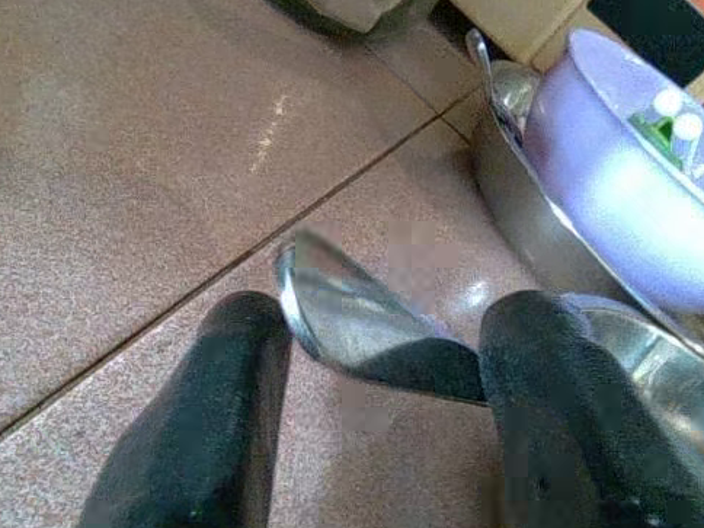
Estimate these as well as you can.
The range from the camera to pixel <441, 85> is 30.9 centimetres.
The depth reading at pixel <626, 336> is 19.1 centimetres.
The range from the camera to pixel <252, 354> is 8.4 centimetres.
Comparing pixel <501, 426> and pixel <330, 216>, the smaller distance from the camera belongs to pixel <501, 426>.
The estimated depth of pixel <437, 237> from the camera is 21.6 centimetres.
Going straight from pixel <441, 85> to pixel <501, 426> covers 24.9 centimetres.
